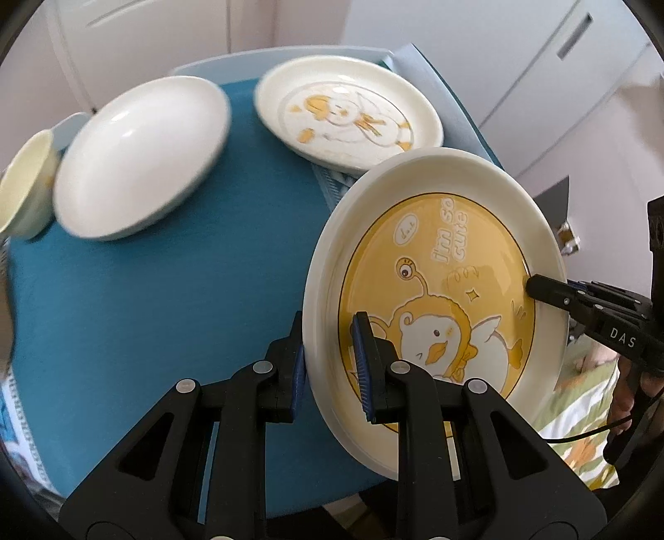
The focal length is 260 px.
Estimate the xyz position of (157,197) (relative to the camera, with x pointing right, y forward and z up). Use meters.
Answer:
(-0.134, 0.155, 0.050)

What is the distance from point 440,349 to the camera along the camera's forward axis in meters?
0.141

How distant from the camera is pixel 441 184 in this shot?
0.148m

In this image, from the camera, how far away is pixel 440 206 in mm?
153

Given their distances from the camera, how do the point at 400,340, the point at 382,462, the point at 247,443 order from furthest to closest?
the point at 400,340 → the point at 382,462 → the point at 247,443

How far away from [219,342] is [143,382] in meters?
0.067

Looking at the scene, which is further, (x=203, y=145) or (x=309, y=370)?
(x=203, y=145)

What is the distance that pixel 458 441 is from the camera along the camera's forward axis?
0.058 meters

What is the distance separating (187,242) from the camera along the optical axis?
157mm

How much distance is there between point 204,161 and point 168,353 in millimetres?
140

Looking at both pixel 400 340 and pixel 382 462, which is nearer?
pixel 382 462

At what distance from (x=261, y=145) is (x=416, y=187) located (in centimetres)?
13.2

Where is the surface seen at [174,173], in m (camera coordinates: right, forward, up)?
(-0.126, 0.164, 0.071)

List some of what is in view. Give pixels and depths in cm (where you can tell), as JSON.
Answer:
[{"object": "pale duck plate", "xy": [349, 116]}, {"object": "yellow duck cartoon", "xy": [431, 336], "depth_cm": 14.2}, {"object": "plain white deep plate", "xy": [137, 158], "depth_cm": 16.3}, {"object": "blue tablecloth", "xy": [145, 312], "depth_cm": 13.6}, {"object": "small cream bowl", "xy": [25, 187]}]

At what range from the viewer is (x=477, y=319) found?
0.489ft

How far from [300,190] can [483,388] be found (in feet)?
0.562

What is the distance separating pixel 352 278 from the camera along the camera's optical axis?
134 millimetres

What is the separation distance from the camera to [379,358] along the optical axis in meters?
0.087
